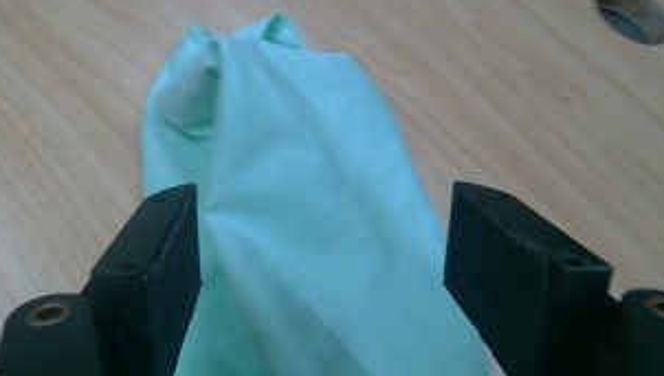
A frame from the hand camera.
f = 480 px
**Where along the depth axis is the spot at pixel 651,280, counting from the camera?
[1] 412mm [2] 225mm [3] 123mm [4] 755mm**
2

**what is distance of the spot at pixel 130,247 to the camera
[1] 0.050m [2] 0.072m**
2

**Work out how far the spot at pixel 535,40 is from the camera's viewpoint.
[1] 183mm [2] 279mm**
2

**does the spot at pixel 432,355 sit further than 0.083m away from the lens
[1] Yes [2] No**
1

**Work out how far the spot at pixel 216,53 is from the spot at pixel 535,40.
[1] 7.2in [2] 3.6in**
1

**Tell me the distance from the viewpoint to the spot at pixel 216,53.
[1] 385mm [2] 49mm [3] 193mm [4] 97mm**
3

